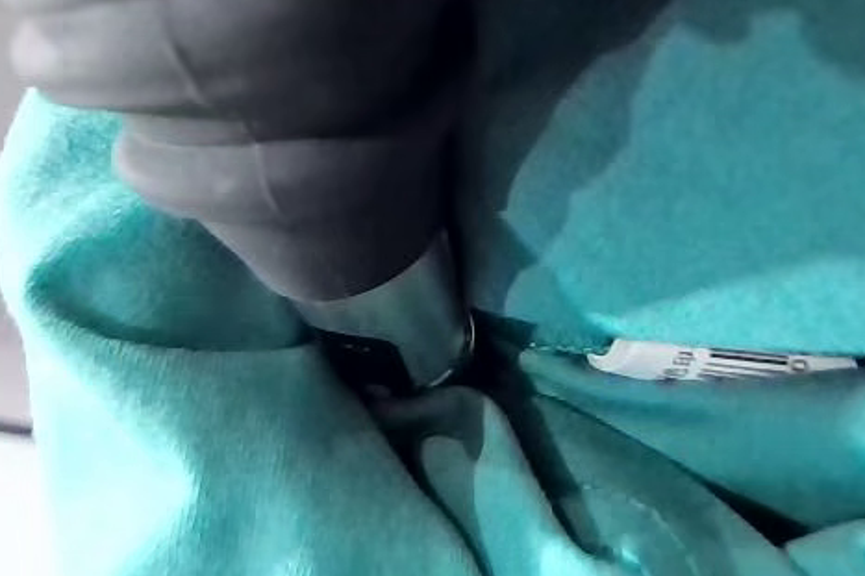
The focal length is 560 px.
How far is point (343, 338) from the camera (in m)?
0.085
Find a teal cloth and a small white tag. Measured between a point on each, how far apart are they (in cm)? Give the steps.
Teal cloth: at (771, 113), depth ≈ 7.6 cm
Small white tag: at (645, 360), depth ≈ 8.7 cm
Gap in the image plane ≈ 3.9 cm
Depth gap = 8.7 − 7.6 = 1.1 cm
Straight-line distance = √(gap in the image plane² + depth gap²) = √(3.9² + 1.1²) = 4.1 cm
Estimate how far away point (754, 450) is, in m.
0.084
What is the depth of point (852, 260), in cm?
7.7
